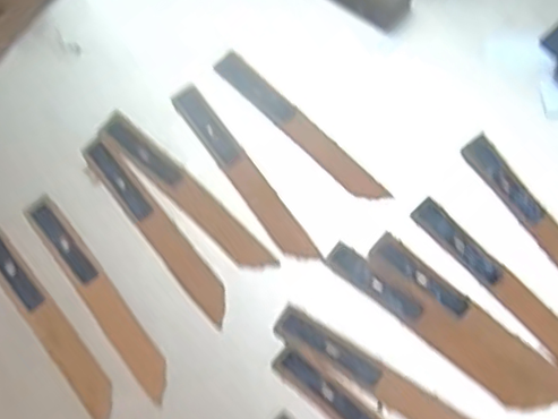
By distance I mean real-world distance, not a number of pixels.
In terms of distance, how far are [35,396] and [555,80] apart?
32.1 cm

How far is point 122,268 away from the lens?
0.363m

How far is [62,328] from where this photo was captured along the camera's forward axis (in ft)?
1.171

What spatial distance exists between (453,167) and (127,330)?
7.47 inches

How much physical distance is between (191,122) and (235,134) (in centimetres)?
2.7

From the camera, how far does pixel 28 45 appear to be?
41.5 centimetres

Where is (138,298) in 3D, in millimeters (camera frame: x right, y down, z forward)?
(-72, 45, 357)

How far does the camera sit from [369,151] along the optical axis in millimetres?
372

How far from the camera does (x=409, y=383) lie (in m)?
0.330

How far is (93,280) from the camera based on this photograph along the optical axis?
36.3cm

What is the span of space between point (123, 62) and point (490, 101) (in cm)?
21.2

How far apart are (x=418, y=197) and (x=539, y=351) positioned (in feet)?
0.319

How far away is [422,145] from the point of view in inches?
14.50

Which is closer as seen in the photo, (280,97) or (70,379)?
(70,379)

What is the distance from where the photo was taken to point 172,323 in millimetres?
351

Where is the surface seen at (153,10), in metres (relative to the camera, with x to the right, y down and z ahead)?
(-0.076, -0.120, 0.415)

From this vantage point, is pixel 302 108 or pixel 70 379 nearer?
pixel 70 379

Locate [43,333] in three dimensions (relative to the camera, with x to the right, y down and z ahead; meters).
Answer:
(-0.119, 0.063, 0.357)

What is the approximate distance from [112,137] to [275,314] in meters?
0.137

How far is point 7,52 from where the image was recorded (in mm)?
417
